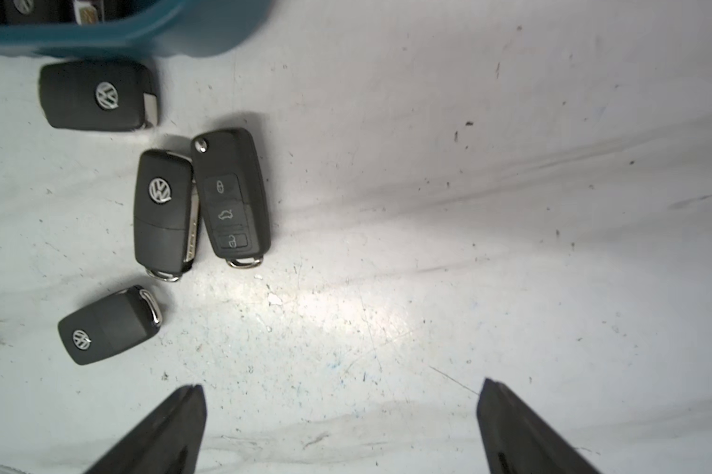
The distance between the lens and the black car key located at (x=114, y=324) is 189 mm.
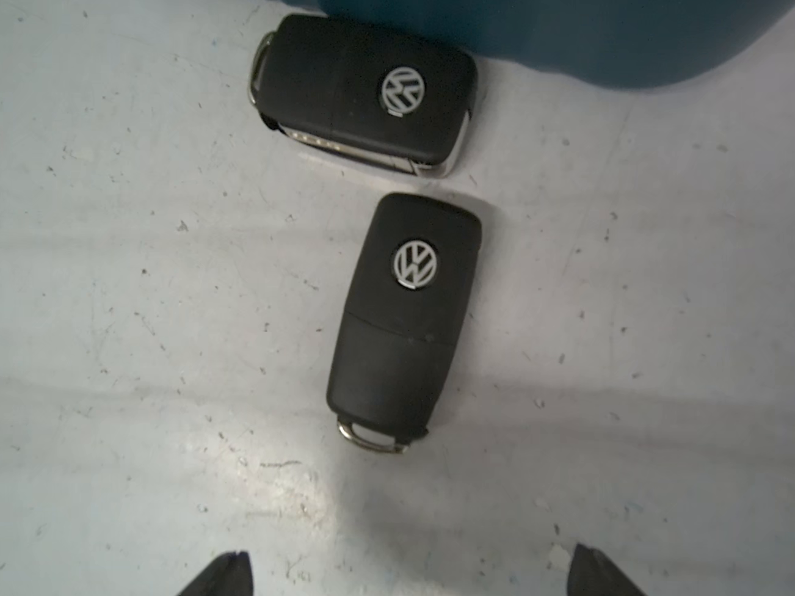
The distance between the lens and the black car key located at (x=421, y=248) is 114 mm.
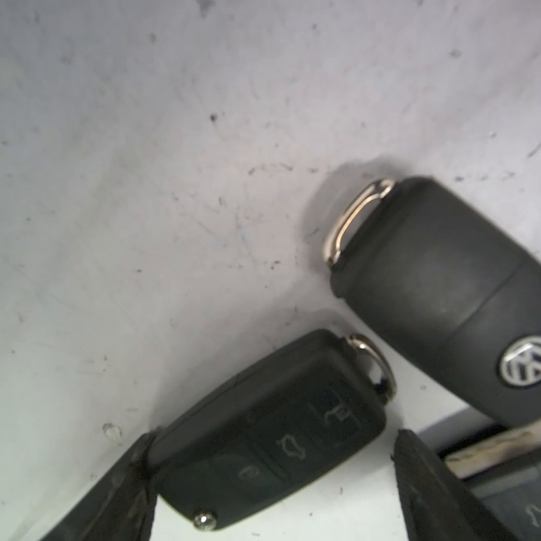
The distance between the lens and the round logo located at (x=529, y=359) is 67 mm.
